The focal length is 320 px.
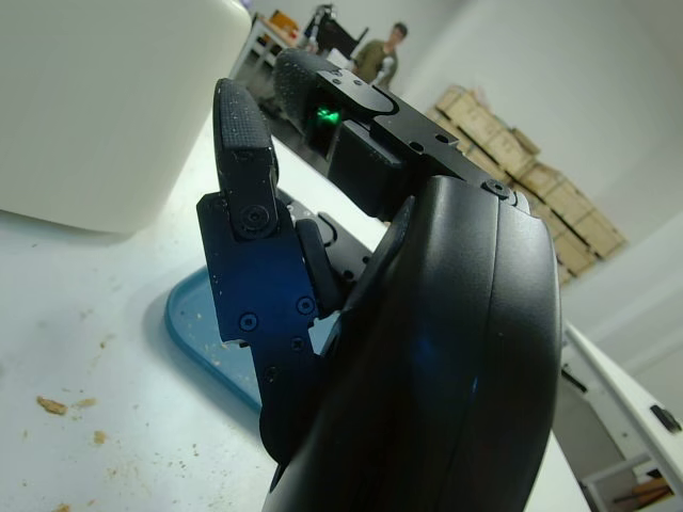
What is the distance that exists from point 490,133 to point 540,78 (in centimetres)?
57.0

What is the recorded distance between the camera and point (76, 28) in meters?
0.132

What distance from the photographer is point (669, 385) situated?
2.246 meters

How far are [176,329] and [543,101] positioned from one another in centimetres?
315.6

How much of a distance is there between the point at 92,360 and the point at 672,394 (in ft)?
11.258

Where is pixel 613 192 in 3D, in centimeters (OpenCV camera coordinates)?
(239.7, -50.9, 271.2)

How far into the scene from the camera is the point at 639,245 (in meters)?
2.553

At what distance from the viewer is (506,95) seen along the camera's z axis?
250.9 cm

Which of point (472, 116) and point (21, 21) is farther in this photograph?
point (472, 116)

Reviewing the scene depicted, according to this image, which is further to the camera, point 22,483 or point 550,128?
point 550,128

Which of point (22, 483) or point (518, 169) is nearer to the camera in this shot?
point (22, 483)

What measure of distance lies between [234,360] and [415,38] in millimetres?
2851

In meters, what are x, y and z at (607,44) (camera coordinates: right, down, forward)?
(2.061, -1.556, 2.333)

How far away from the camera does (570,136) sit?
258.0 cm

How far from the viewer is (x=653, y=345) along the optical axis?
237.5cm

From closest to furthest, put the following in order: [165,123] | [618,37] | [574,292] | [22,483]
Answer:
1. [22,483]
2. [165,123]
3. [618,37]
4. [574,292]

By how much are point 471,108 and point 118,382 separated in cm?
279.9

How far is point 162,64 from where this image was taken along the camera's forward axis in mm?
156

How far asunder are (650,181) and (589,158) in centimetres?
51.6

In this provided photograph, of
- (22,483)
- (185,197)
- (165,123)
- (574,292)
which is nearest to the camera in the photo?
(22,483)

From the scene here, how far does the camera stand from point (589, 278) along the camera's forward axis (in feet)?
9.024

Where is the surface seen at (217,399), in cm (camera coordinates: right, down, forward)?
(-6.2, 8.0, 17.3)

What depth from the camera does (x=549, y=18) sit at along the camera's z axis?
230.9 cm
